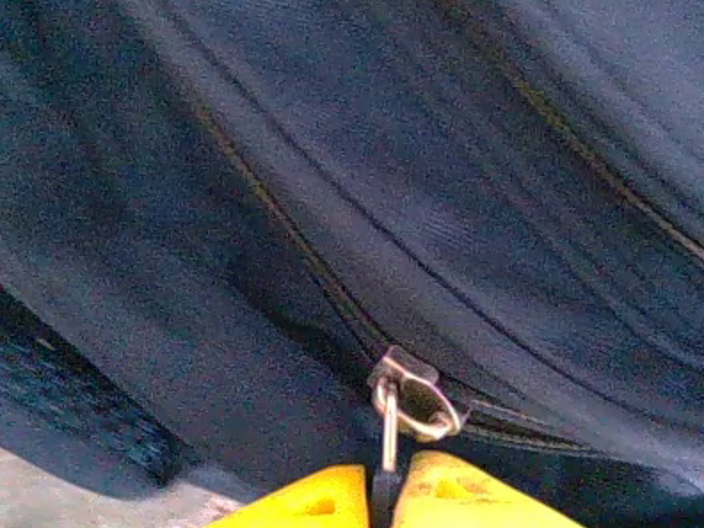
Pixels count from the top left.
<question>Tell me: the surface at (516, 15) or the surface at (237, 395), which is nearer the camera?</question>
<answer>The surface at (516, 15)</answer>
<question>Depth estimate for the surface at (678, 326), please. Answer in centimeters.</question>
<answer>Roughly 9.1cm</answer>
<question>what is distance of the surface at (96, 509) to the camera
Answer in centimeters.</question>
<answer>Roughly 17.2cm</answer>
